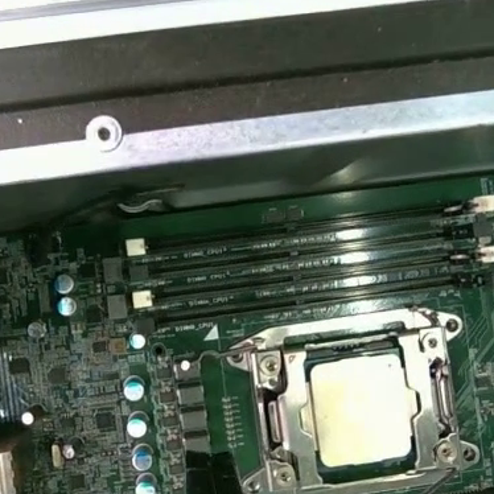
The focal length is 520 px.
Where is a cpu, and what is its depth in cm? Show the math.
Location: (363, 414)
Opposite edges: (353, 356), (370, 462)
Size in the image = √((370 - 353)² + (462 - 356)²) = 107 px
Real size ≈ 4.4 cm
Depth = focal length × real size / size in the image = 520 × 4.4 / 107 = 21.4 cm
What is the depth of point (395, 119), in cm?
7.4
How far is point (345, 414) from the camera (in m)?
0.214
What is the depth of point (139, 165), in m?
0.073
